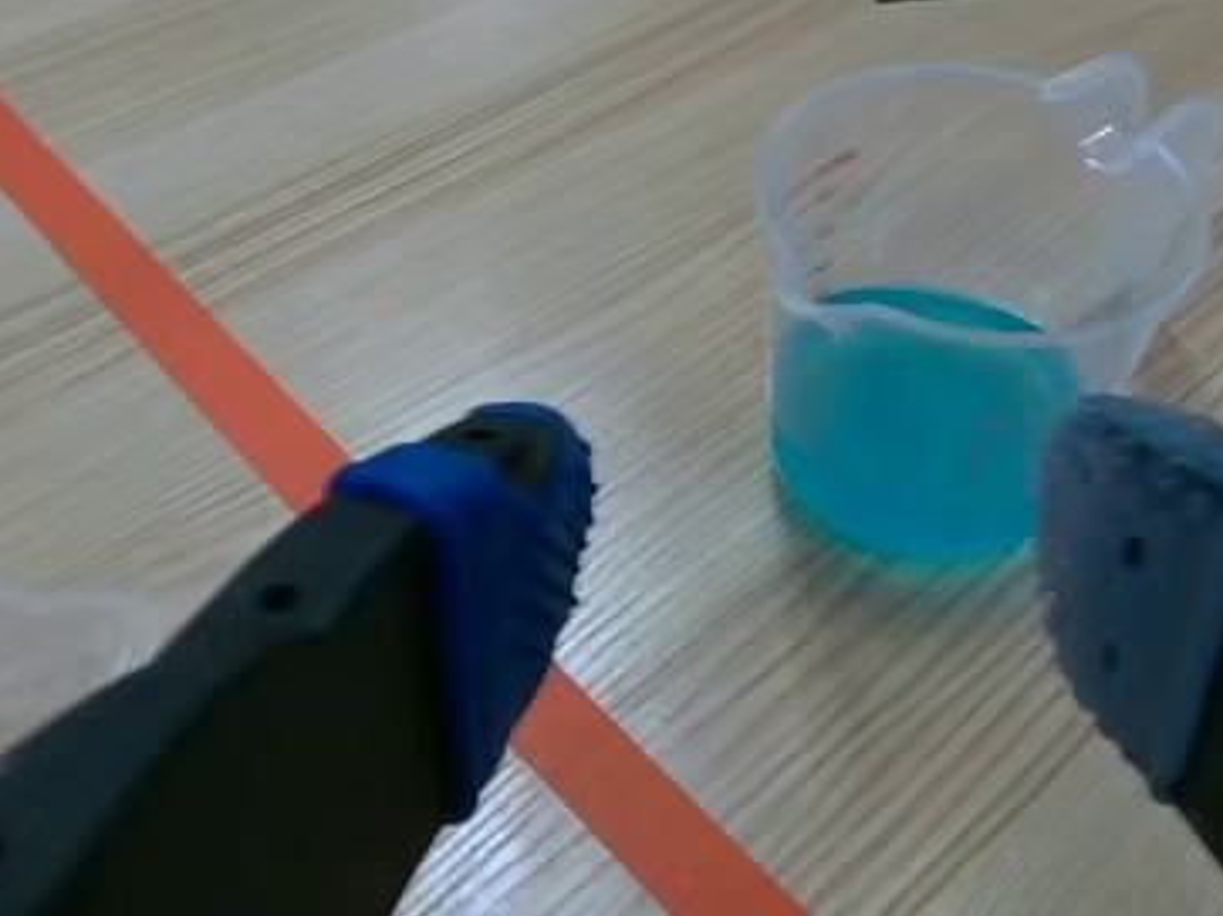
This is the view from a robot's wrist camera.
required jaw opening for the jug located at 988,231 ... 3.3 inches.
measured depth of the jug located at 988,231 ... 13.0 inches.
